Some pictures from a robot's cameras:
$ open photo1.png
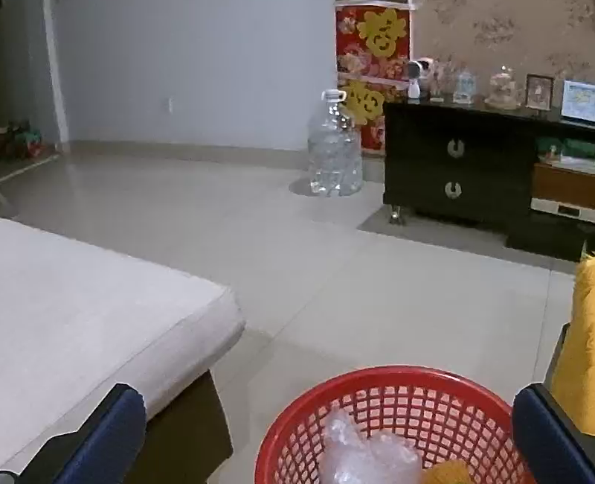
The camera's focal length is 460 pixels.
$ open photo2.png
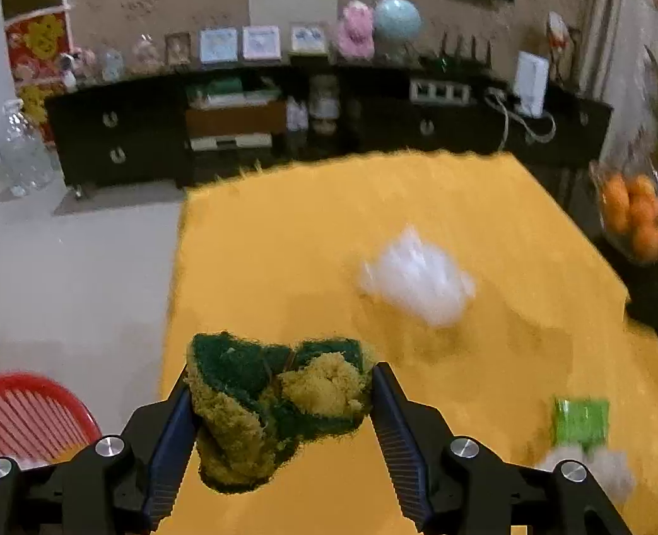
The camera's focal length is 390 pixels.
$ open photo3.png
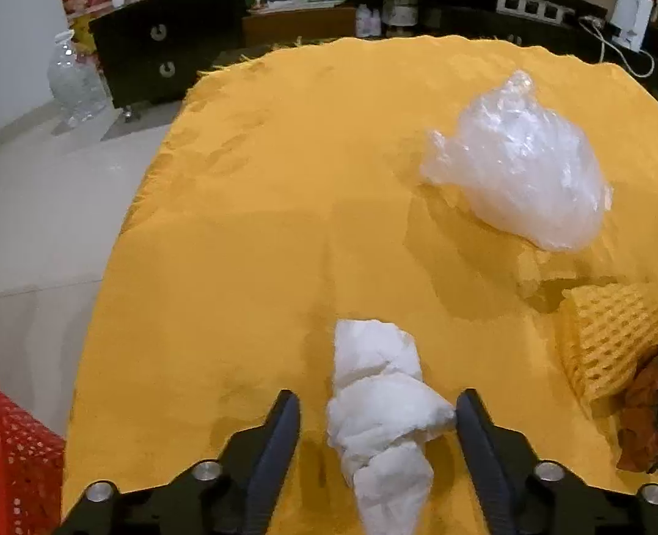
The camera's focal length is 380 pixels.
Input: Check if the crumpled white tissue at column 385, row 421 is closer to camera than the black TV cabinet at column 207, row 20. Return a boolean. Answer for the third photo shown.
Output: true
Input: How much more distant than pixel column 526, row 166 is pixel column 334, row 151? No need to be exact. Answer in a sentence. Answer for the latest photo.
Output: It's 0.1 meters farther away.
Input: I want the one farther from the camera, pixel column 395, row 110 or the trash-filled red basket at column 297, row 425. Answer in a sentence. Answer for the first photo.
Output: The farther one is pixel column 395, row 110.
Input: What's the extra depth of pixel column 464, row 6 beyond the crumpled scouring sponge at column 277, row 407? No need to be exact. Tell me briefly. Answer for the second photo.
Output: Looks like 1.4 meters.
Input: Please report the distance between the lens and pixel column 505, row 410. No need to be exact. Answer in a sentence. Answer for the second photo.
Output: Its depth is about 0.3 meters.
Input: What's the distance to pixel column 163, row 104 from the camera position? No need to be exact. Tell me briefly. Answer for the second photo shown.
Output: Roughly 1.1 meters from the viewpoint.
